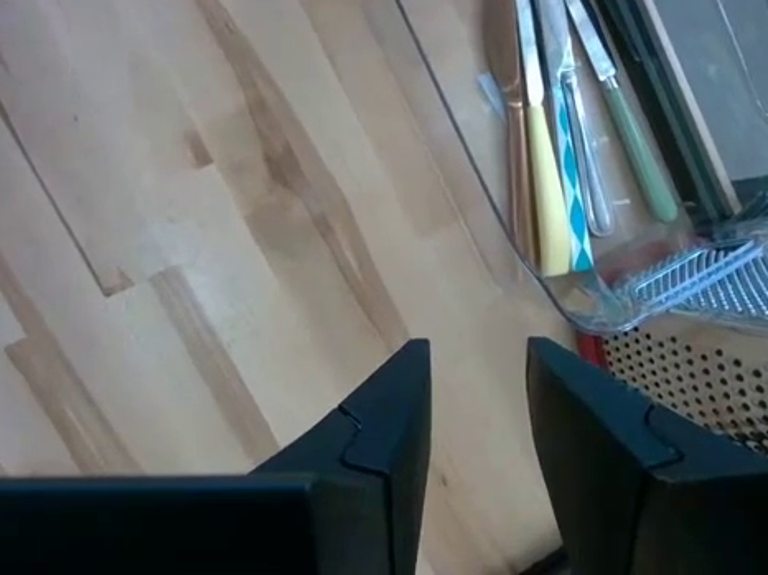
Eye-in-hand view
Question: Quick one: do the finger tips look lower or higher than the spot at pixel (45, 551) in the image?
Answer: Higher.

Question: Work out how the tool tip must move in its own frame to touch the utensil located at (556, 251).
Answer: 0.065 m right / 0.050 m down / 0.230 m forward.

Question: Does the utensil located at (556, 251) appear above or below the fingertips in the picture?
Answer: Above.

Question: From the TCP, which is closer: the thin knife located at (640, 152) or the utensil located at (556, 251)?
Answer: The utensil.

